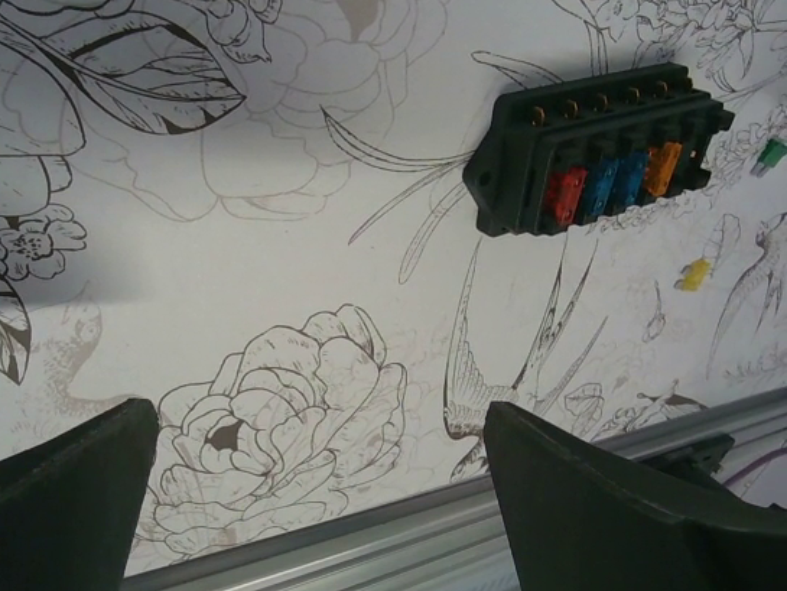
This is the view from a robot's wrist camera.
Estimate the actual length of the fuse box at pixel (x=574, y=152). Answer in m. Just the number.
0.104
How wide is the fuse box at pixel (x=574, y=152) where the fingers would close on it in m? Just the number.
0.049
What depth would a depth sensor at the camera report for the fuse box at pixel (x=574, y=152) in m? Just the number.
0.183
